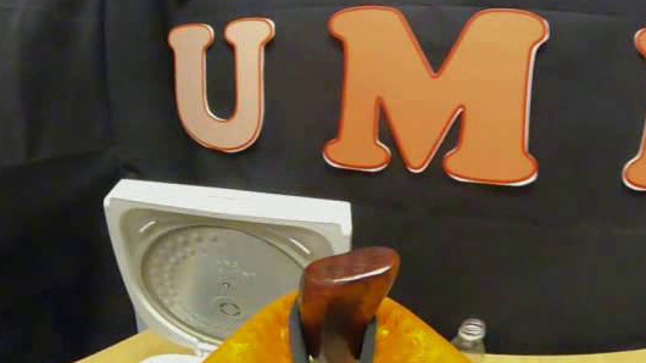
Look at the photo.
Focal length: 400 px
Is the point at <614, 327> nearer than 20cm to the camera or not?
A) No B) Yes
A) No
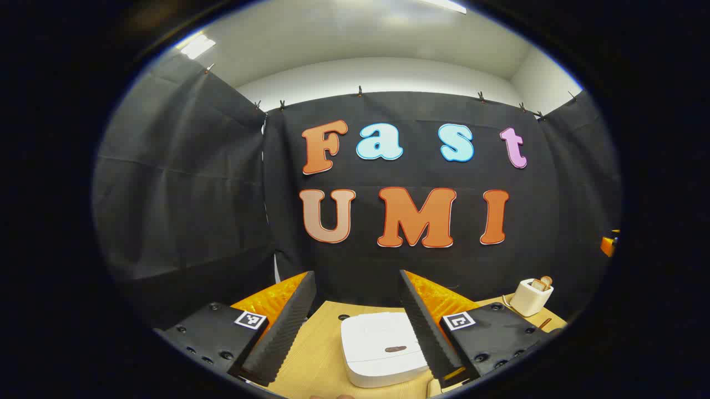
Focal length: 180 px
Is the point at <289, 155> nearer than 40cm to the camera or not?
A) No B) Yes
A) No
